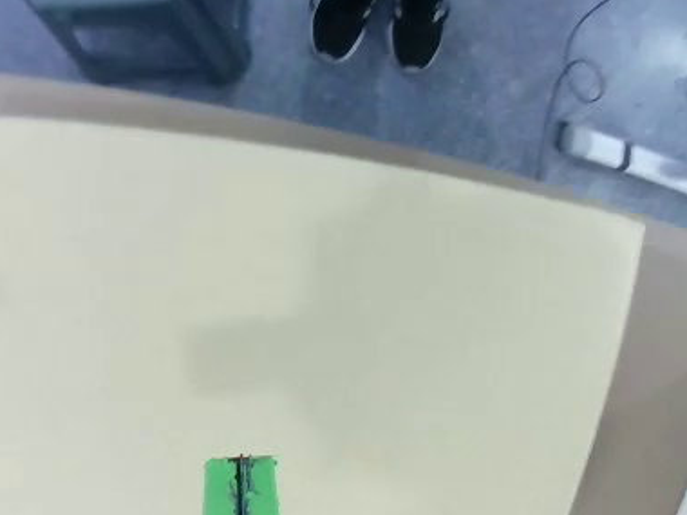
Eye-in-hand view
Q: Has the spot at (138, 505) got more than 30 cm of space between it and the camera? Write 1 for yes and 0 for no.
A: 0
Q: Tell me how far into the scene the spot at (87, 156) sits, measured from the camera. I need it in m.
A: Looks like 0.240 m.
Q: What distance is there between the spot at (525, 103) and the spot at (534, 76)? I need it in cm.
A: Around 5.6 cm.
